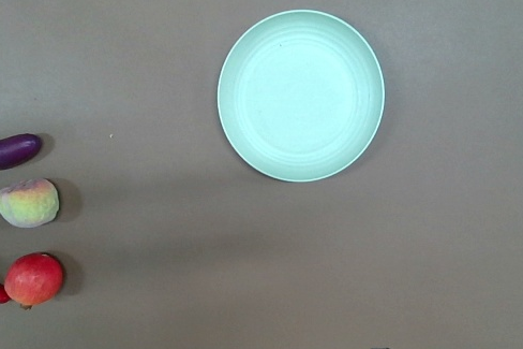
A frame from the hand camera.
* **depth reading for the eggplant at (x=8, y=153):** 59.9 cm
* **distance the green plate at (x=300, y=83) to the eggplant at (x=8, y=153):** 43.5 cm
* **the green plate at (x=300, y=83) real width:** 22.3 cm
